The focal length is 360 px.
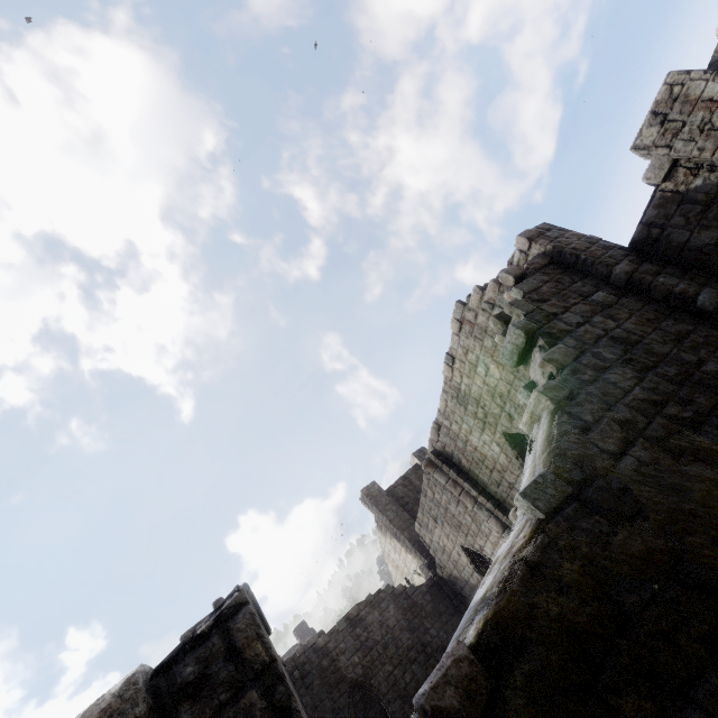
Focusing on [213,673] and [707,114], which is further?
[707,114]

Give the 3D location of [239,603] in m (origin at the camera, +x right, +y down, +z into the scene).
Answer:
(-0.91, 1.85, 2.72)

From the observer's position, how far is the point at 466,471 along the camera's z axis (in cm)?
1455

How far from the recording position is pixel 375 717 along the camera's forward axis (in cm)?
2341

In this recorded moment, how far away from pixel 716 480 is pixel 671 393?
1.48m

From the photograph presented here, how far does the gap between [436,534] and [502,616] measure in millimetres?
17366

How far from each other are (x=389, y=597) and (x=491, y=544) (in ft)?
28.0

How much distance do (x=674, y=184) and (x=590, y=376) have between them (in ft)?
16.5

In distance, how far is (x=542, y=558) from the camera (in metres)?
3.40

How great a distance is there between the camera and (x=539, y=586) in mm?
3172

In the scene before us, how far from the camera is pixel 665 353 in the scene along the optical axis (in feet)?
18.7

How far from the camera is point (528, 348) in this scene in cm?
643

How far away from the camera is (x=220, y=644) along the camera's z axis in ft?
8.31

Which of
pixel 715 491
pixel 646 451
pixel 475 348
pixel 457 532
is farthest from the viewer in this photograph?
pixel 457 532

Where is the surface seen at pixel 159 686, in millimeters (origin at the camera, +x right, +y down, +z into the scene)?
(-1312, 2155, 2365)

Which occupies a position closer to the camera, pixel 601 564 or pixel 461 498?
pixel 601 564

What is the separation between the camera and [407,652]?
18375 mm

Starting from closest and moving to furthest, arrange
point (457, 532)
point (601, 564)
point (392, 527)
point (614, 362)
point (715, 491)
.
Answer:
point (601, 564), point (715, 491), point (614, 362), point (457, 532), point (392, 527)

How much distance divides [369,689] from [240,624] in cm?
2046

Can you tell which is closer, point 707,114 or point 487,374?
point 707,114

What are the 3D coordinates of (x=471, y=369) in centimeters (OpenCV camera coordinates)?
(374, 35, 1190)

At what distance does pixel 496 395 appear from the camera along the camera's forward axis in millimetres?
11508

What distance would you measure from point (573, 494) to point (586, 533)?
433 millimetres
